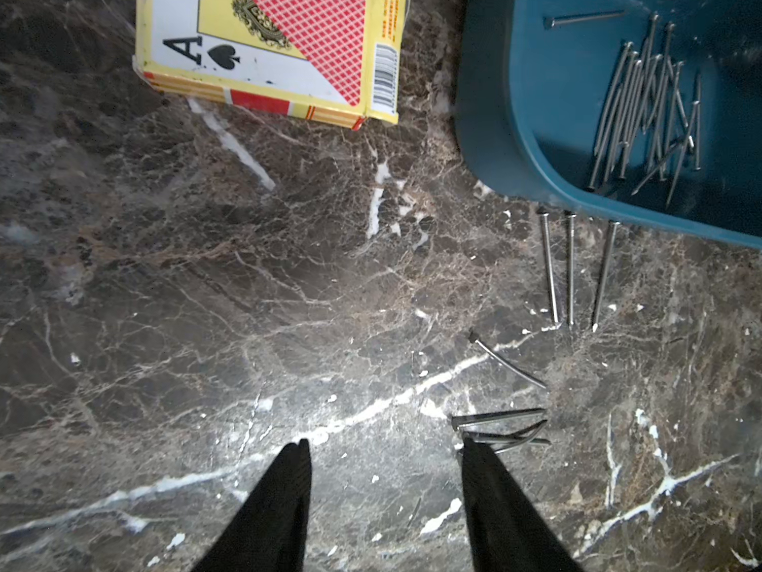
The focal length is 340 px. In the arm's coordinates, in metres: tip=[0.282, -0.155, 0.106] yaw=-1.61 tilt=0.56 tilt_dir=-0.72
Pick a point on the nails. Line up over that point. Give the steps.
Nails: pixel (648, 101)
Going straight down, the gripper lands at: (326, 359)
Gap right in the picture: about 0.232 m
Gap up in the picture: about 0.153 m
Picture right, in the arm's axes = (cos(yaw), sin(yaw)) = (cos(-1.61), sin(-1.61)) = (-0.039, -0.999)
Picture up, in the arm's axes = (-sin(yaw), cos(yaw)) = (0.999, -0.039)
Move = gap right * picture right + gap up * picture up = 0.232 * (-0.039, -0.999) + 0.153 * (0.999, -0.039) = (0.144, -0.238) m
New position = tip + move = (0.282, -0.155) + (0.144, -0.238) = (0.426, -0.393) m
Length of the move = sqrt(0.144^2 + (-0.238)^2) = 0.278 m
Lined up already (within 0.02 m)? 0.278 >= 0.02, so no
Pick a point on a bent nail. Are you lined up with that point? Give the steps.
Bent nail: pixel (504, 362)
Going straight down, the gripper lands at: (326, 359)
Gap right in the picture: about 0.113 m
Gap up in the picture: about -0.013 m
Picture right, in the arm's axes = (cos(yaw), sin(yaw)) = (cos(-1.61), sin(-1.61)) = (-0.039, -0.999)
Picture up, in the arm's axes = (-sin(yaw), cos(yaw)) = (0.999, -0.039)
Move = gap right * picture right + gap up * picture up = 0.113 * (-0.039, -0.999) + (-0.013) * (0.999, -0.039) = (-0.017, -0.112) m
New position = tip + move = (0.282, -0.155) + (-0.017, -0.112) = (0.265, -0.267) m
Length of the move = sqrt((-0.017)^2 + (-0.112)^2) = 0.113 m
Lined up (within 0.02 m)? 0.113 >= 0.02, so no
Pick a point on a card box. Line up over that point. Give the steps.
Card box: pixel (273, 42)
Going straight down, the gripper lands at: (326, 359)
Gap right in the picture: about -0.024 m
Gap up in the picture: about 0.137 m
Picture right, in the arm's axes = (cos(yaw), sin(yaw)) = (cos(-1.61), sin(-1.61)) = (-0.039, -0.999)
Picture up, in the arm's axes = (-sin(yaw), cos(yaw)) = (0.999, -0.039)
Move = gap right * picture right + gap up * picture up = -0.024 * (-0.039, -0.999) + 0.137 * (0.999, -0.039) = (0.138, 0.019) m
New position = tip + move = (0.282, -0.155) + (0.138, 0.019) = (0.420, -0.136) m
Length of the move = sqrt(0.138^2 + 0.019^2) = 0.139 m
Lined up already (within 0.02 m)? 0.139 >= 0.02, so no
